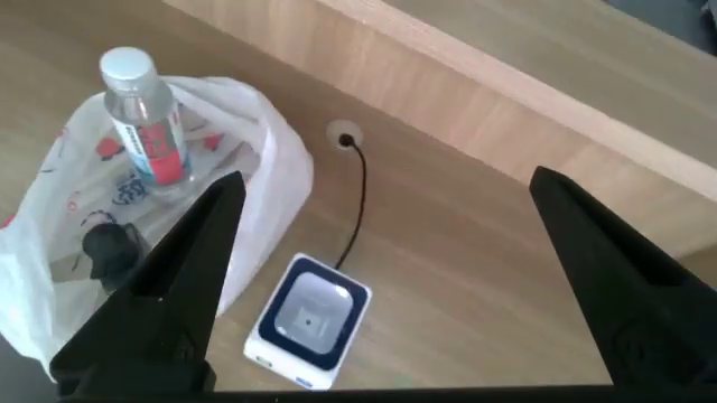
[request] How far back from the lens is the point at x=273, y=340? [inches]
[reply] From where the picture was taken, the point at x=273, y=340 is about 14.0 inches away.
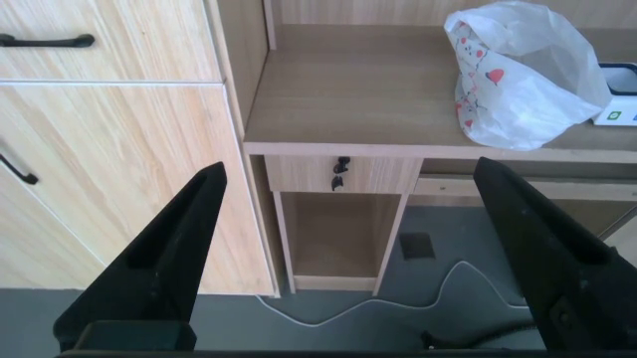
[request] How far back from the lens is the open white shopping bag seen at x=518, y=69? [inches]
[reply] From where the picture was taken, the open white shopping bag seen at x=518, y=69 is about 17.9 inches away.
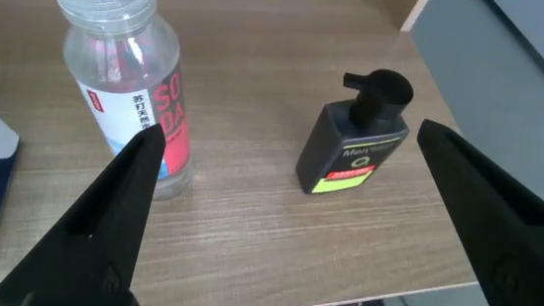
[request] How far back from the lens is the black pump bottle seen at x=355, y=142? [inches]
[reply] From where the picture was taken, the black pump bottle seen at x=355, y=142 is about 9.1 inches away.
